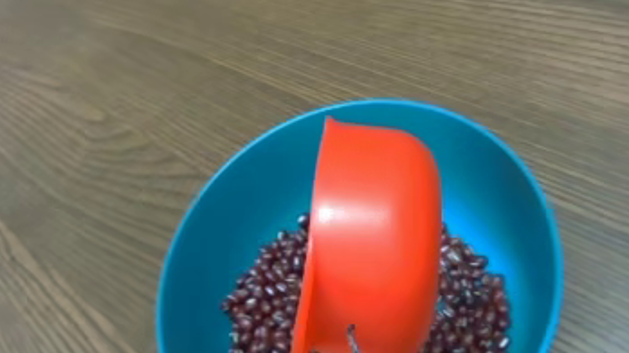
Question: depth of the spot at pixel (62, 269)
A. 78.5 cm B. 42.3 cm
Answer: B

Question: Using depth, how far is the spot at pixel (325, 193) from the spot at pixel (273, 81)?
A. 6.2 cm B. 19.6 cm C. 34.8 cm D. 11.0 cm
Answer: C

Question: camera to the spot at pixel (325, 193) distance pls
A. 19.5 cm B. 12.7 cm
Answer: B

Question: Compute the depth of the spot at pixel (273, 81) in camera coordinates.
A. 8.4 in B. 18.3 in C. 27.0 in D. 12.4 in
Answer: B

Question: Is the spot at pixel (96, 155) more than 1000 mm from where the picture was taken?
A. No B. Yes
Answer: A

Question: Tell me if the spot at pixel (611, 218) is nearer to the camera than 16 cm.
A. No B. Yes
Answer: A

